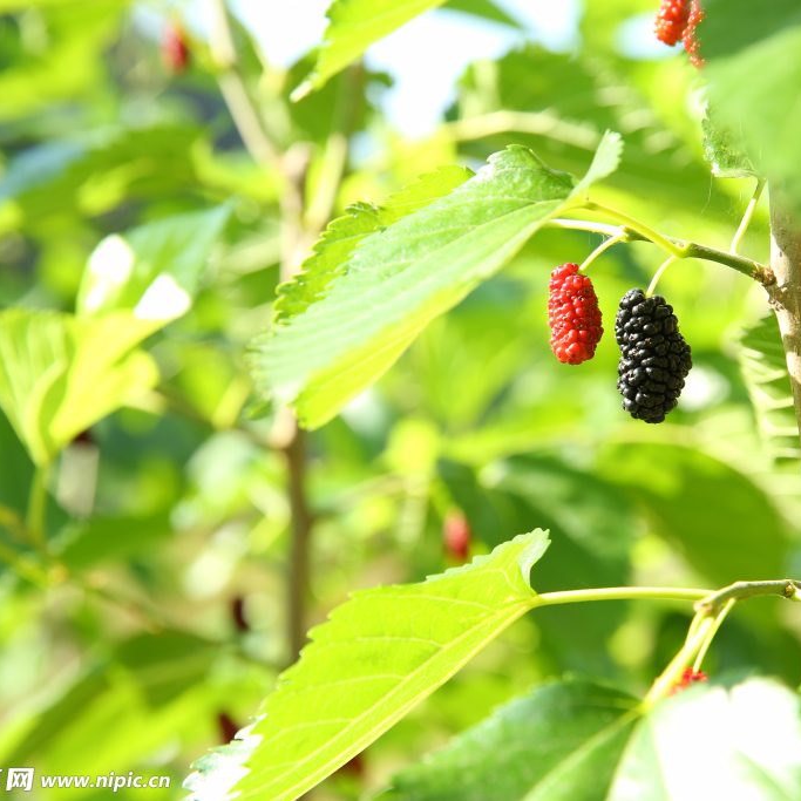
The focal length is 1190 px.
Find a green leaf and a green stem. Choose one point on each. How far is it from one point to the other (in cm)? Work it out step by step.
Green leaf: at (408, 278), depth ≈ 18.6 cm
Green stem: at (690, 246), depth ≈ 20.9 cm
Difference in the image plane ≈ 4.8 cm
Depth difference = 20.9 - 18.6 = 2.3 cm
Total distance = √(difference in the image plane² + depth difference²) = √(4.8² + 2.3²) = 5.3 cm
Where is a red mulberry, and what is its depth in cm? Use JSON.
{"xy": [572, 314], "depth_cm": 23.3}
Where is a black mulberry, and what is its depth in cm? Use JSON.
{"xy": [650, 355], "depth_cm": 23.1}
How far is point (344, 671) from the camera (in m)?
0.211
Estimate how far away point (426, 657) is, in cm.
21.6
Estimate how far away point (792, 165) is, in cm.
15.5
